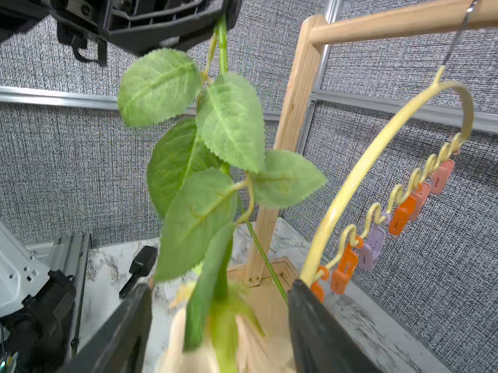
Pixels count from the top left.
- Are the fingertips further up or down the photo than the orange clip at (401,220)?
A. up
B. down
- B
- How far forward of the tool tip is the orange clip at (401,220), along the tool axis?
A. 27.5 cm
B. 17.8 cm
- B
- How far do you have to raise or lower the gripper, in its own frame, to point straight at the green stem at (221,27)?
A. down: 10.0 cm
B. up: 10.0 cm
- B
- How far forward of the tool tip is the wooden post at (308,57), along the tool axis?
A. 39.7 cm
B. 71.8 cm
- A
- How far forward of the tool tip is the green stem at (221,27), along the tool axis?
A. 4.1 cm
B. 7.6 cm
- B
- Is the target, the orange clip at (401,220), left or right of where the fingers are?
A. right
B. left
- A
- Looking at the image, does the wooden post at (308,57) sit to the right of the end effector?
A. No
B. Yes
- B
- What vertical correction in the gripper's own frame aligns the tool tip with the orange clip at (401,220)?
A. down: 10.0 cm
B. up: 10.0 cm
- A
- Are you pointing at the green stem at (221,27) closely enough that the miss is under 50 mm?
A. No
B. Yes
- A
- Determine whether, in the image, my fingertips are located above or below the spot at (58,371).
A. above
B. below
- A
